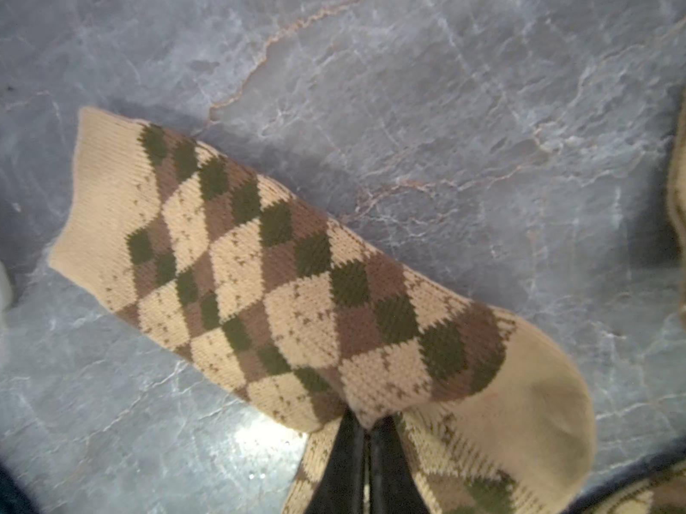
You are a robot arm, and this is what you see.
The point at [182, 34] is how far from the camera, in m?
about 0.108 meters

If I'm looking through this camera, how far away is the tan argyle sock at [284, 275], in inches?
about 3.9 inches

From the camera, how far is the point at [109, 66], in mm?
about 115 millimeters

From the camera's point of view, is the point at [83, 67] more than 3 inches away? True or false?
true

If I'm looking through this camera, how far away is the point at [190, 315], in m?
about 0.112 meters

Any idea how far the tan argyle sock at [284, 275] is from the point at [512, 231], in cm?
about 7.8 centimeters

